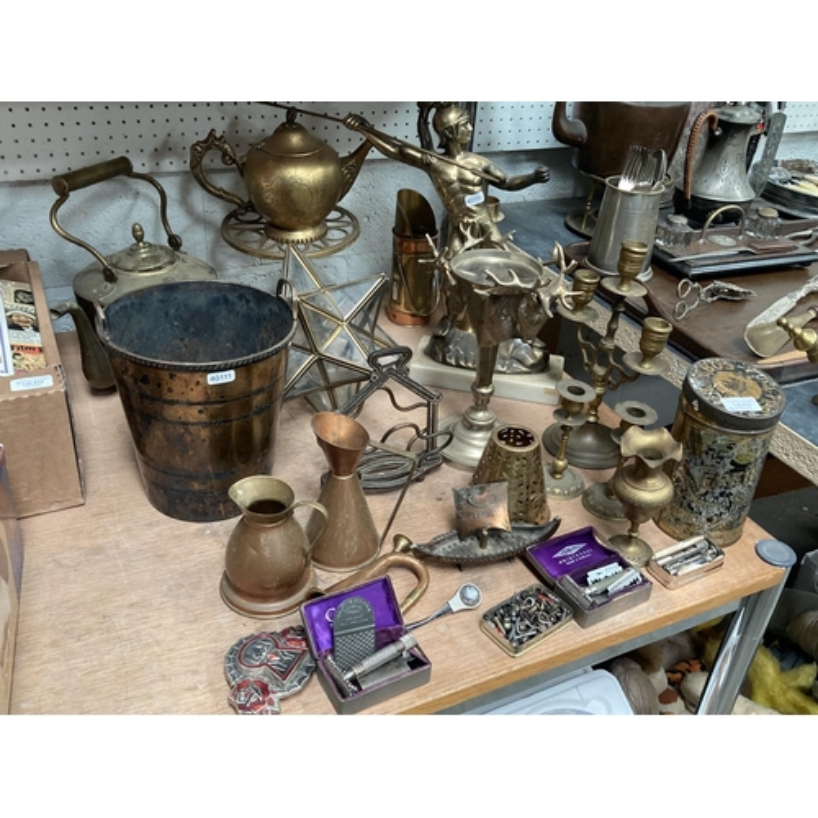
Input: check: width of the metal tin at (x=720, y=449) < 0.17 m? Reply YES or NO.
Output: YES.
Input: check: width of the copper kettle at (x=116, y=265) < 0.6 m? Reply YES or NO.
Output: YES.
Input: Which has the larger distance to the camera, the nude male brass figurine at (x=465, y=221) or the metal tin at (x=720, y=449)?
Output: The nude male brass figurine.
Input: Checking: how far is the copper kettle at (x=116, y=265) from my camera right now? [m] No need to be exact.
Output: Approx. 1.44 m.
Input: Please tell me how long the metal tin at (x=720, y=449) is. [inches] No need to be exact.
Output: Approx. 7 in.
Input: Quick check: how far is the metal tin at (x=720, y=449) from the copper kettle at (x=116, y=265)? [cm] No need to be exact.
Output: Approx. 75 cm.
